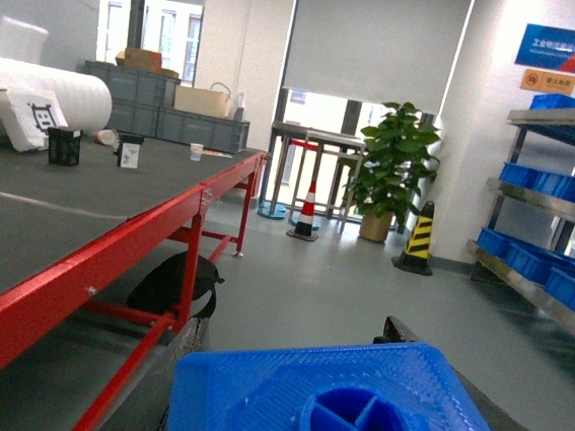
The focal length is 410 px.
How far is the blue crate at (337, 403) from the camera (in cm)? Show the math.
True size ~ 4.6 cm
Edges: (170, 403), (473, 403)
Apparent size = 473 - 170 = 303 px
Depth = focal length * true size / apparent size = 410 * 4.6 / 303 = 6.2 cm
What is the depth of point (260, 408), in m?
0.06
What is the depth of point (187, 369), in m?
0.07
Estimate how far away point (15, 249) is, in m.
0.78
